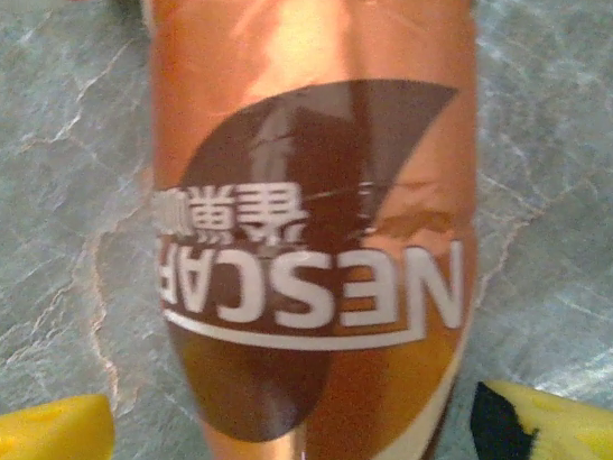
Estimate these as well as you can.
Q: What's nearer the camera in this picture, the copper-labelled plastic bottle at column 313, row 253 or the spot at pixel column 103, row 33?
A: the copper-labelled plastic bottle at column 313, row 253
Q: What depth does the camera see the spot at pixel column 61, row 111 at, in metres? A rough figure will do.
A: 0.12m
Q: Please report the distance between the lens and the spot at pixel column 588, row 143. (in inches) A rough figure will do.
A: 4in
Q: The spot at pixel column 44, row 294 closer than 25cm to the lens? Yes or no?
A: yes
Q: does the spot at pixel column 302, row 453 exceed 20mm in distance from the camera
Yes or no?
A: yes
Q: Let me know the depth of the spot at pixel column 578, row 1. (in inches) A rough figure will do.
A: 4in
